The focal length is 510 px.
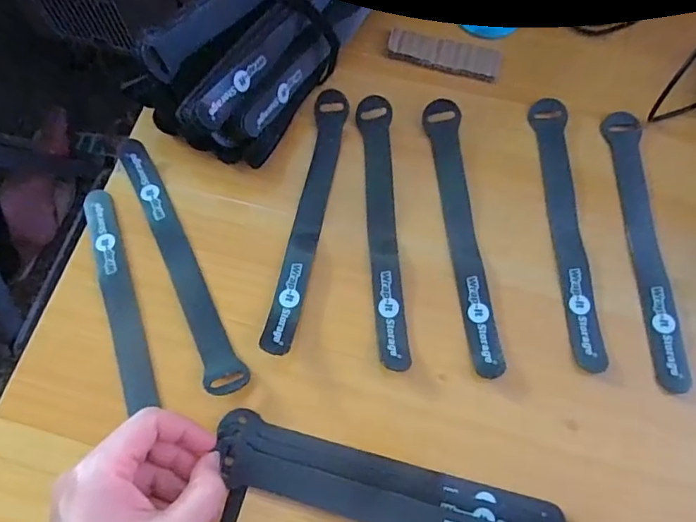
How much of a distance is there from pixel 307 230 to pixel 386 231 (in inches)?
2.19

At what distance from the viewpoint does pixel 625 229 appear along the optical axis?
36.1 centimetres

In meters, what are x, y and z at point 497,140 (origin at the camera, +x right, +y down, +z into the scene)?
(0.114, -0.091, 0.388)

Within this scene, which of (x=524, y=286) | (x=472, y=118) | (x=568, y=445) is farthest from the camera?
(x=472, y=118)

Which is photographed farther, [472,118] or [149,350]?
[472,118]

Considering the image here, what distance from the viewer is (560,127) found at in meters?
0.395

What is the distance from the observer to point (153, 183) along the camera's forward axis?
37.2cm

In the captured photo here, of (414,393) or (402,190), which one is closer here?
(414,393)

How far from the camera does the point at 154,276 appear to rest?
341 mm

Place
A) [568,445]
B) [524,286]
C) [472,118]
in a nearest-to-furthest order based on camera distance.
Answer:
1. [568,445]
2. [524,286]
3. [472,118]

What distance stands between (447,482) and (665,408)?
0.146m

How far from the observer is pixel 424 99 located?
0.400 meters

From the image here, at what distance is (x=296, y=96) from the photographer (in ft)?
1.244

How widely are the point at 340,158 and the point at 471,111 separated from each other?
111 millimetres

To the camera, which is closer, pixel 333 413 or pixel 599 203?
pixel 333 413

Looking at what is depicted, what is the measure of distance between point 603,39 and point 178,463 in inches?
18.79

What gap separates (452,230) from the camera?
0.358m

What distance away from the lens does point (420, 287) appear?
33.9 centimetres

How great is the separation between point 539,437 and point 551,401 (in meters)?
0.024

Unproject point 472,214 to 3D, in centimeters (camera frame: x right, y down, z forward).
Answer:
(8.8, -3.3, 36.2)

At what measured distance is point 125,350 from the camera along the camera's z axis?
321 millimetres

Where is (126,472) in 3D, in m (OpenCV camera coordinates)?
(-0.107, 0.103, 0.248)

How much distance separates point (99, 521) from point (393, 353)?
0.573 ft
